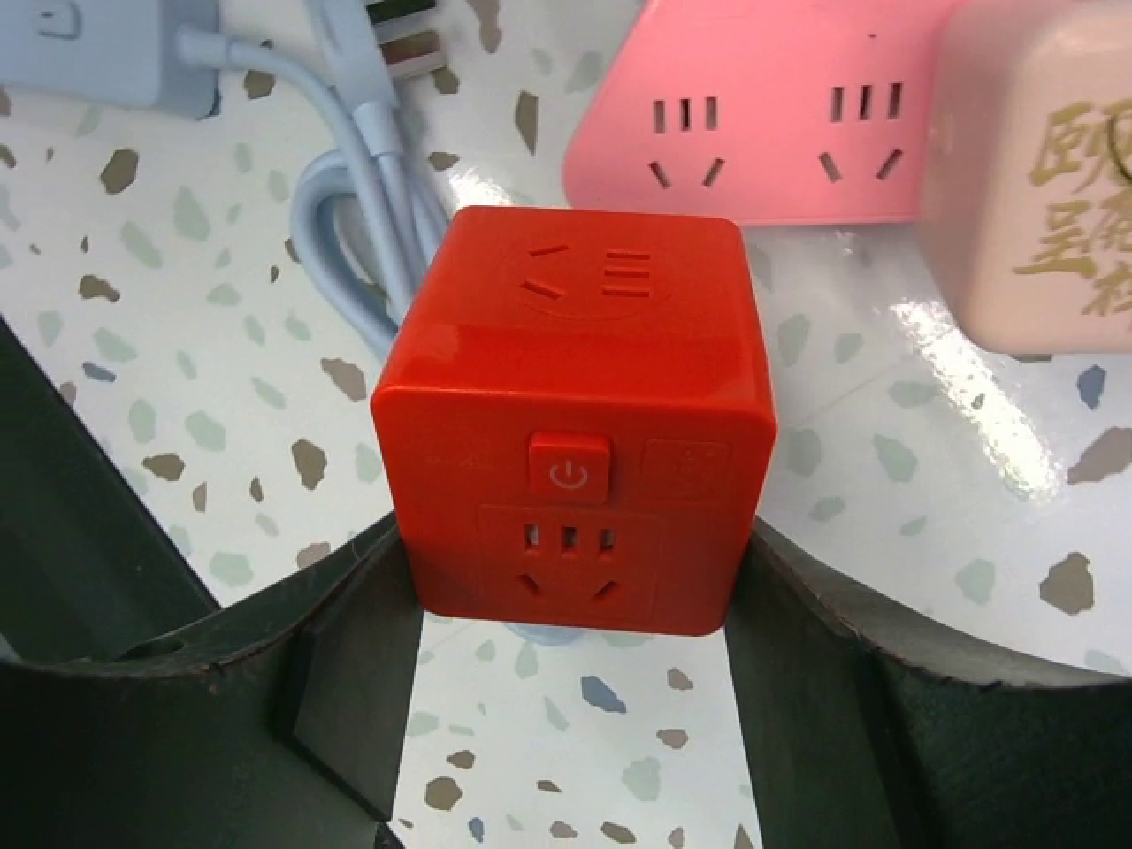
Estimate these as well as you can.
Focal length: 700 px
The larger bright red socket cube at column 575, row 405 stays put; to reach it, must the plug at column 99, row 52 move farther from the camera or closer to it?
A. farther B. closer
Answer:
B.
Take the larger bright red socket cube at column 575, row 405 as the reference point: in the frame, is the plug up or down from it?
A. down B. up
Answer:
B.
Imagine someone sliding the plug over to the larger bright red socket cube at column 575, row 405. Right or left, in the image?
A. right B. left
Answer:
A.
I'm curious, is the larger bright red socket cube at column 575, row 405 narrower than 2 cm?
A. No B. Yes
Answer:
A.
